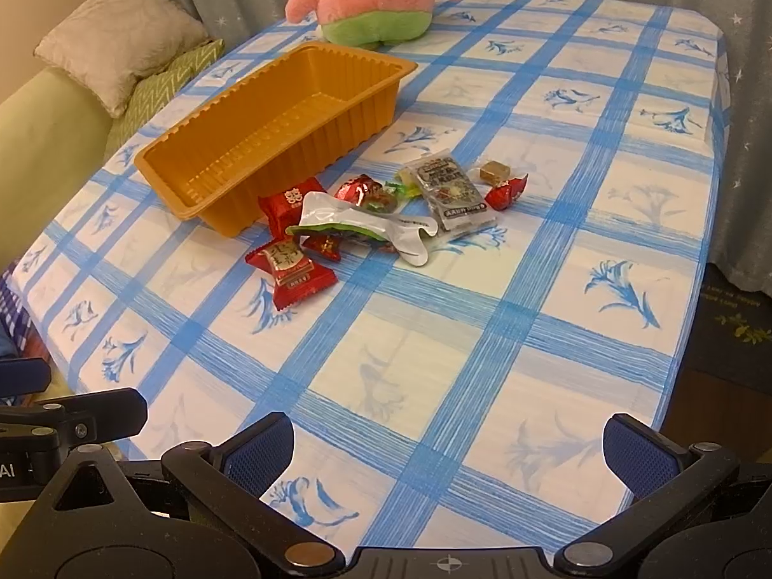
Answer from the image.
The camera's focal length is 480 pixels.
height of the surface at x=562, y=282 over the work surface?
0.0 inches
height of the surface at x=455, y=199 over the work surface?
0.7 inches
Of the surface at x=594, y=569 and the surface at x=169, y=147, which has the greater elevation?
The surface at x=594, y=569
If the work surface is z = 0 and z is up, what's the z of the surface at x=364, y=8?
3.2 inches
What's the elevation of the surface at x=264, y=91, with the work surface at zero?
1.5 inches
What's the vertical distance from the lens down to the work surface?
10.4 inches
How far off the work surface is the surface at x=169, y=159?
1.5 inches
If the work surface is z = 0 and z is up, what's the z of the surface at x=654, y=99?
0.0 inches
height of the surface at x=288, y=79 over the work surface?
1.4 inches
